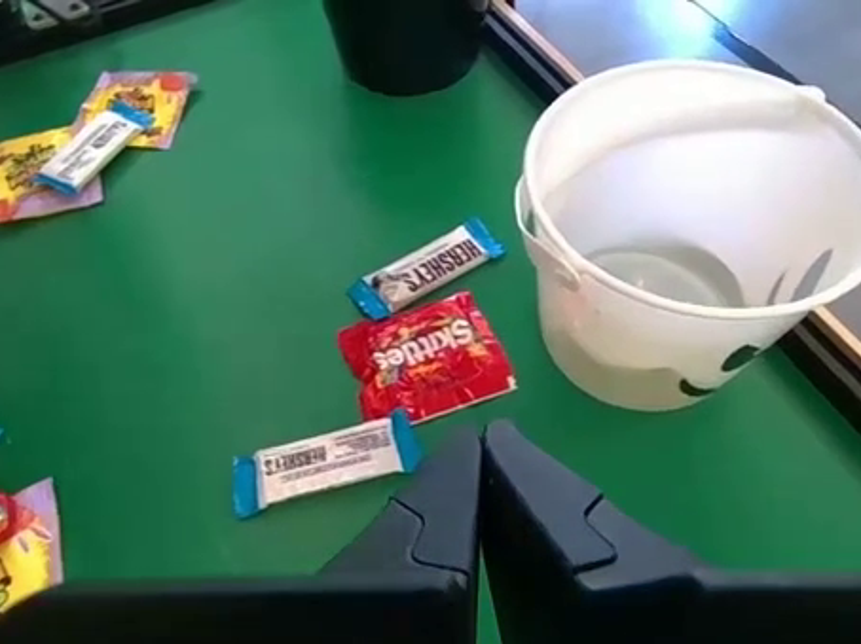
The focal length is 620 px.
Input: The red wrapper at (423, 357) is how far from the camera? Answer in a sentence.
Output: The depth of the red wrapper at (423, 357) is 33.6 centimeters.
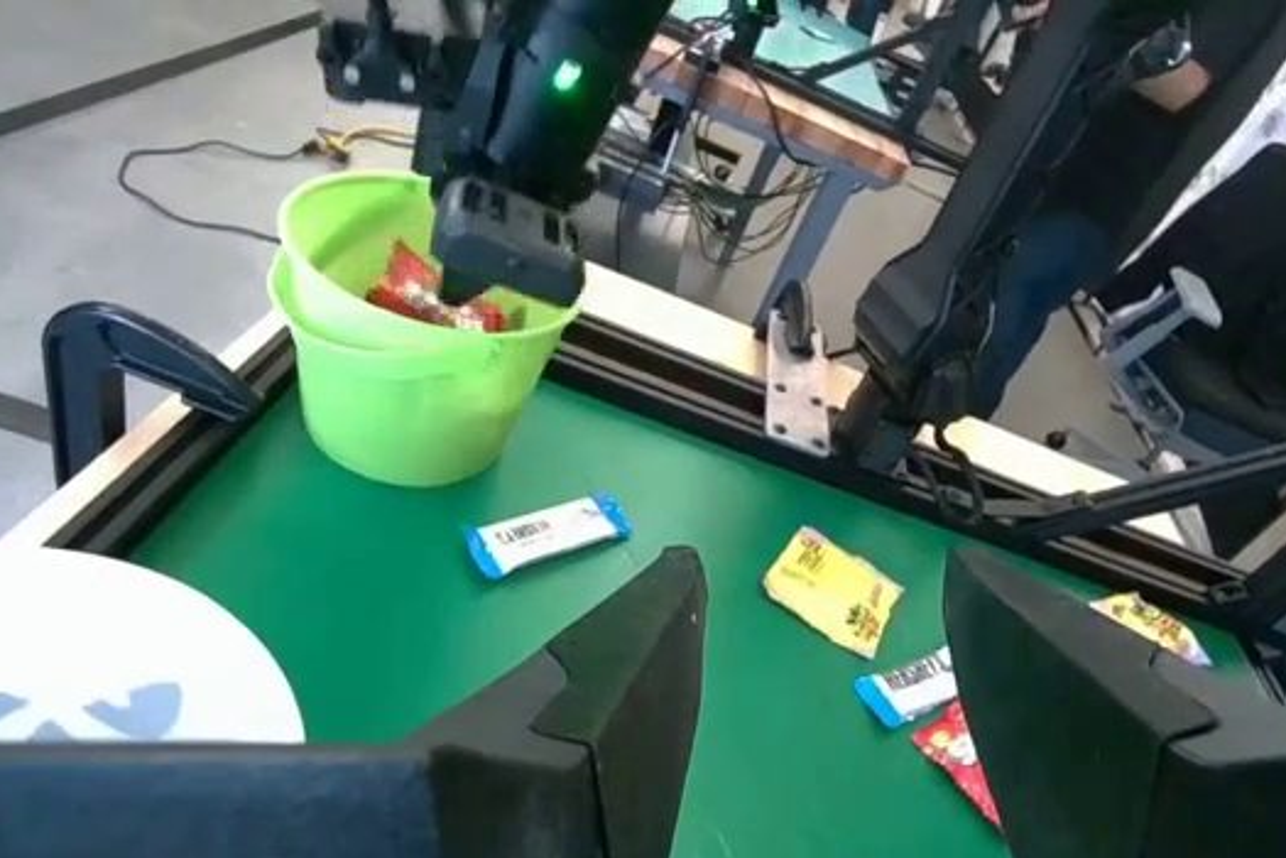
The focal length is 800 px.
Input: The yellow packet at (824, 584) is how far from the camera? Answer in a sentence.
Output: The depth of the yellow packet at (824, 584) is 49.3 centimeters.
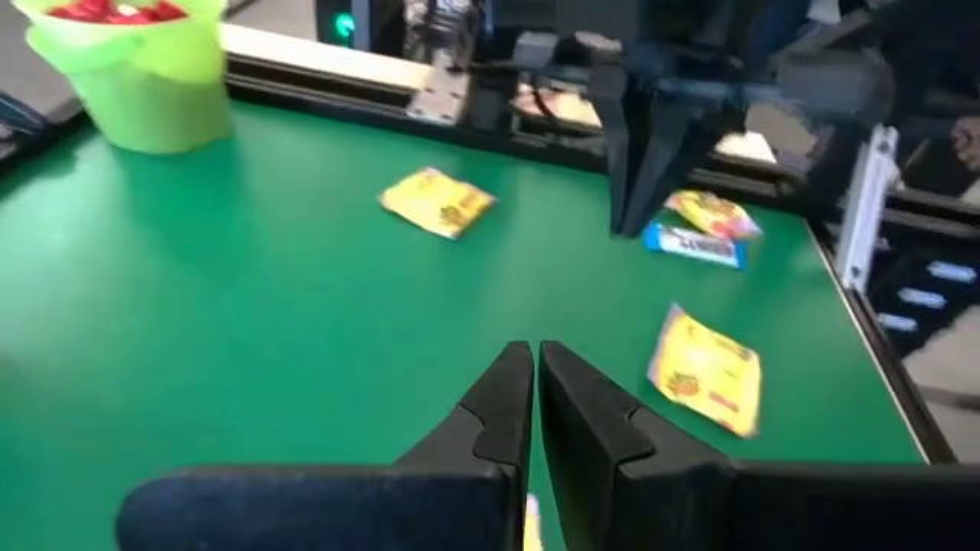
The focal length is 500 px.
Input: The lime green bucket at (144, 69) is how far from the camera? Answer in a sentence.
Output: The depth of the lime green bucket at (144, 69) is 38.5 centimeters.
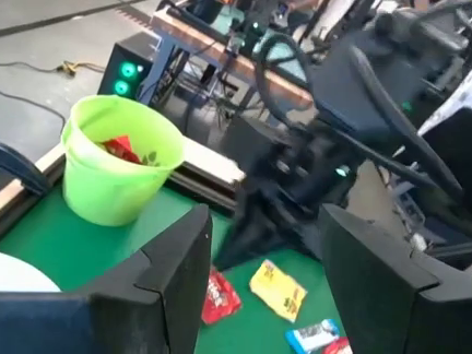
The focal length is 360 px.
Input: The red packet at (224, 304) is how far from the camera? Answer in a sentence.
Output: The depth of the red packet at (224, 304) is 43.8 centimeters.
